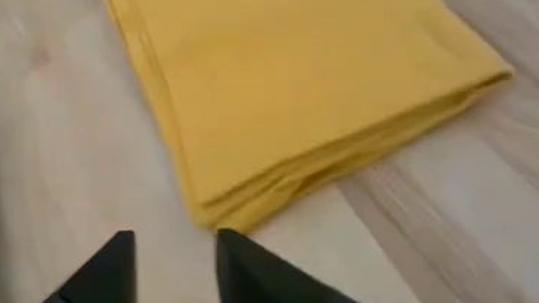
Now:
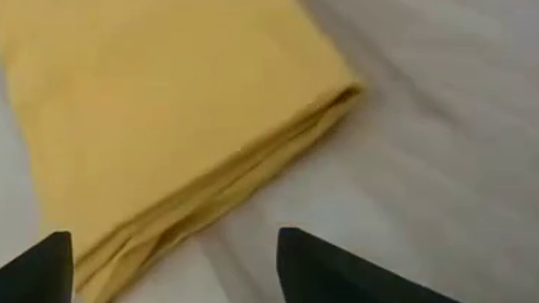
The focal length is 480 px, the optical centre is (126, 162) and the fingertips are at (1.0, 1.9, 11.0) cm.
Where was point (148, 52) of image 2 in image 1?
[293, 33]
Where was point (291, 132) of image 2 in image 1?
[441, 104]
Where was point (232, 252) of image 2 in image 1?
[372, 196]
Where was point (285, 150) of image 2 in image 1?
[428, 119]
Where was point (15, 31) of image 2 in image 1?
[138, 0]
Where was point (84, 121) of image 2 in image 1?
[224, 82]
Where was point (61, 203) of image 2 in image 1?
[195, 148]
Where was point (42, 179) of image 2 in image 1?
[174, 126]
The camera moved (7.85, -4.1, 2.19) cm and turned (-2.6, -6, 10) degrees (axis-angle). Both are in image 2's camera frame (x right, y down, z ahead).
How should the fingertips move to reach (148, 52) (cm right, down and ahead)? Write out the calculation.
Same point in image 1: (293, 33)
Lens distortion: small
Without the rotation = (293, 33) rotated by (2.6, 6, -10) degrees = (326, -30)
Shift in x = 326 - 148 = 178 px
Pixels from centre = 326 - 126 = 200 px
Depth = (focal length × move right - pixels from centre × move ahead) / shift = (480 × 7.85 - 200 × 2.19) / 178 = (3768 - 438) / 178 = 3330 / 178 = 18.7 cm
Right of the camera = (x - centre x) × depth / focal length = (148 - 126) × 18.7 / 480 = 0.9 cm
Down from the camera = (y - centre y) × depth / focal length = (52 - 162) × 18.7 / 480 = -4.3 cm
From the fingertips = (right, down, depth) - fingertips = (0.9, -4.3, 18.7) - (1.0, 1.9, 11.0) = (-0.1, -6.2, 7.7) cm
Between the fingers? no
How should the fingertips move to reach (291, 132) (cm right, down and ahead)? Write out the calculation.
Same point in image 1: (441, 104)
Lens distortion: small
Without the rotation = (441, 104) rotated by (2.6, 6, -10) degrees = (503, 13)
Shift in x = 503 - 291 = 212 px
Pixels from centre = 503 - 126 = 377 px
Depth = (focal length × move right - pixels from centre × move ahead) / shift = (480 × 7.85 - 377 × 2.19) / 212 = (3768 - 825.63) / 212 = 2942.37 / 212 = 13.9 cm
Right of the camera = (x - centre x) × depth / focal length = (291 - 126) × 13.9 / 480 = 4.8 cm
Down from the camera = (y - centre y) × depth / focal length = (132 - 162) × 13.9 / 480 = -0.9 cm
From the fingertips = (right, down, depth) - fingertips = (4.8, -0.9, 13.9) - (1.0, 1.9, 11.0) = (3.8, -2.8, 2.9) cm
Between the fingers? no
